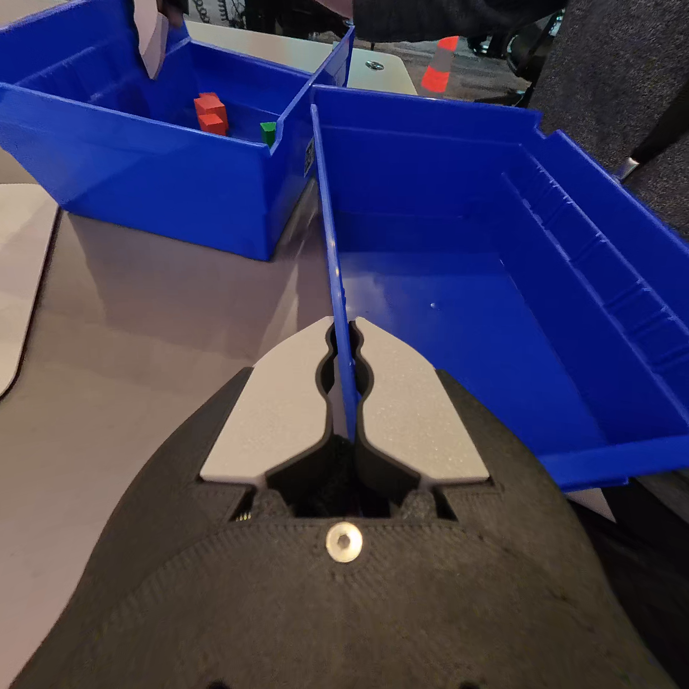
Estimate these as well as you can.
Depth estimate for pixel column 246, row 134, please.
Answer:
35.7 centimetres
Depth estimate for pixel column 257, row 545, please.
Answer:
4.9 centimetres
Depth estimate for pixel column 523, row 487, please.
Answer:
6.1 centimetres
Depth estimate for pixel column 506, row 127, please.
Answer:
25.7 centimetres
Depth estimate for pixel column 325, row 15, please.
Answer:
161.6 centimetres
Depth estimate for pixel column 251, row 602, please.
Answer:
4.3 centimetres
